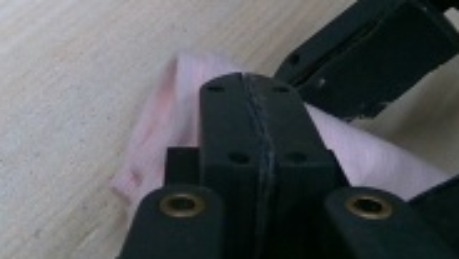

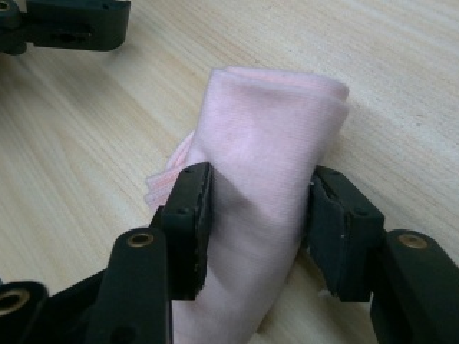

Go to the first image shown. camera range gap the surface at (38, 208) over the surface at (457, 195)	35 millimeters
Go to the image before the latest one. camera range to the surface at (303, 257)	70 millimeters
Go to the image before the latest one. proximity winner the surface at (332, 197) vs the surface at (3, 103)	the surface at (332, 197)
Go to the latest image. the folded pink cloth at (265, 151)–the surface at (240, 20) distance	80 millimeters
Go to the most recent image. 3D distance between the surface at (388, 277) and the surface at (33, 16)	152 millimeters
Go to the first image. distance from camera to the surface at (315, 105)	118 millimeters
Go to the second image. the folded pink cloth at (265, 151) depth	86 millimeters
